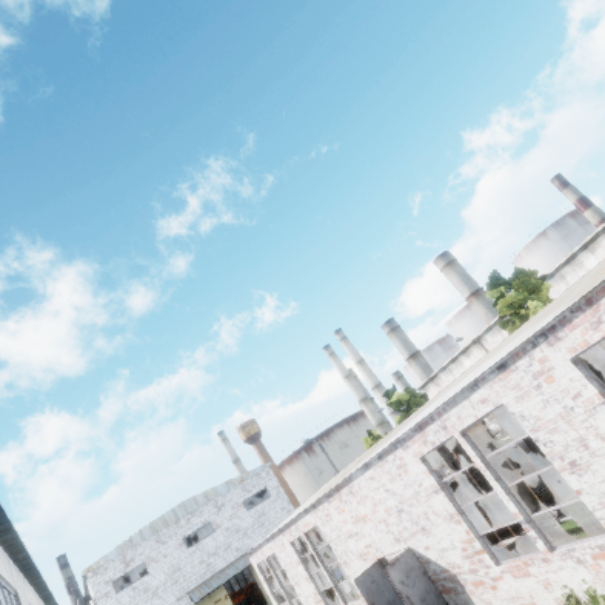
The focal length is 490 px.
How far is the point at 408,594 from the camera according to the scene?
14.6 m

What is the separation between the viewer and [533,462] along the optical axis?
2592 centimetres

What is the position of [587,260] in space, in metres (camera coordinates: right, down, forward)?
(23.91, -3.48, 41.73)

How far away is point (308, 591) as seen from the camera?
75.2ft

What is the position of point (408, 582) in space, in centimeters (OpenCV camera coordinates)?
(315, 833, 1478)

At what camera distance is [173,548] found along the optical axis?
1728 inches

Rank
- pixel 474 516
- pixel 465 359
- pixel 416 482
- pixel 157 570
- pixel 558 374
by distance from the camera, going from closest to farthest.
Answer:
pixel 558 374
pixel 416 482
pixel 474 516
pixel 157 570
pixel 465 359

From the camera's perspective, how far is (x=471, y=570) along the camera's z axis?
44.3ft

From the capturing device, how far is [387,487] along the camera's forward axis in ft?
50.6

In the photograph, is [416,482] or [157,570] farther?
[157,570]

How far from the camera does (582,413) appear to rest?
9.56m

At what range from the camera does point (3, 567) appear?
34.5 ft

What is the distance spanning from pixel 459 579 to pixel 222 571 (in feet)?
117

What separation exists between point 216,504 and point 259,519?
4432 millimetres

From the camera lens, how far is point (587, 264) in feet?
137

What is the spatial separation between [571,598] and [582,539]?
1.18 meters

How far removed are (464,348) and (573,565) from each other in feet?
149

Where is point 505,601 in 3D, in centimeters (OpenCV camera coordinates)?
(522, 768, 1282)

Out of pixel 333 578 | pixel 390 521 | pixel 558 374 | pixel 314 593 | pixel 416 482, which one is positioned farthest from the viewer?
pixel 314 593

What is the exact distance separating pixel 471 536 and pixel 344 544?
7075 millimetres

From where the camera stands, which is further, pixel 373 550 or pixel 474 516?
pixel 474 516

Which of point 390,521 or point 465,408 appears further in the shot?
point 390,521

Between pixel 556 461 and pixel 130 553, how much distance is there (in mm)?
42287
